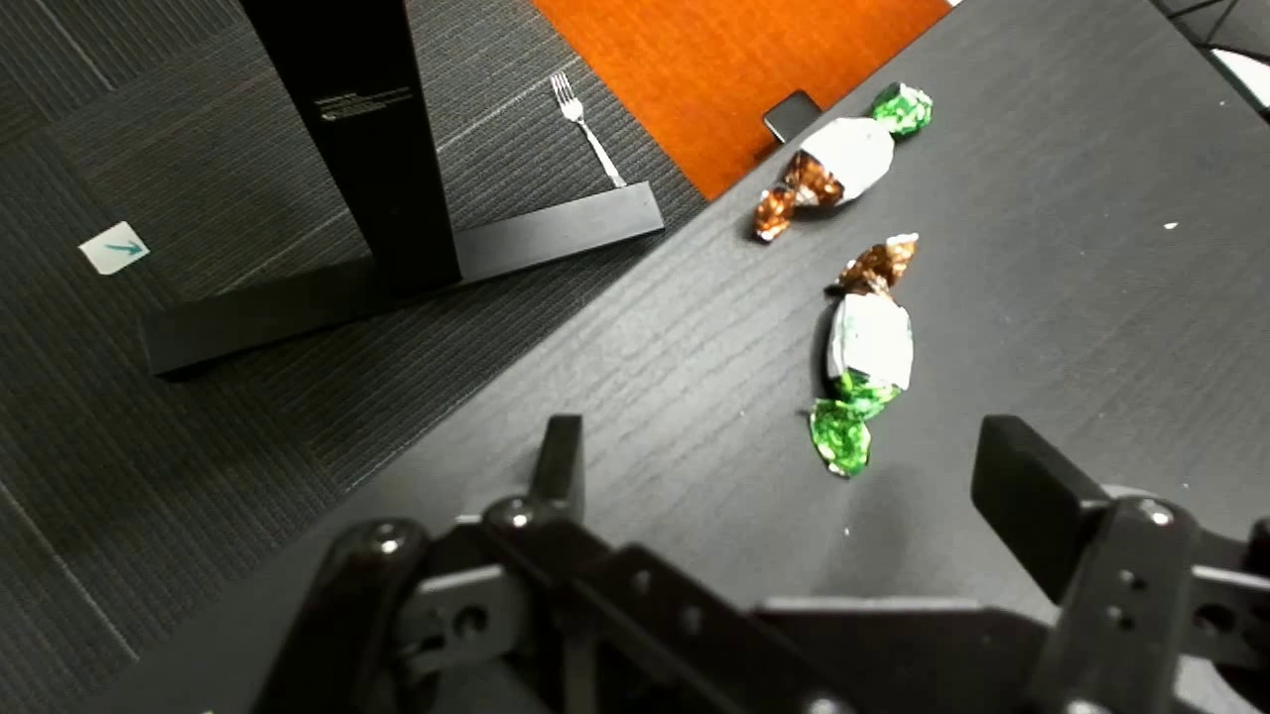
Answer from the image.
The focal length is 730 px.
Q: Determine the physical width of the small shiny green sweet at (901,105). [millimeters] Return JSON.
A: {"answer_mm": 16}
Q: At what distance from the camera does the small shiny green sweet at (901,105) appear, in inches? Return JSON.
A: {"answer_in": 8.2}
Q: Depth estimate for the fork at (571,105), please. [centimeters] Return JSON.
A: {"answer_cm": 103.2}
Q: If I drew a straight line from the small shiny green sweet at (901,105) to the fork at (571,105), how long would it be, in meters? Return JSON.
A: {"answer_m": 0.890}
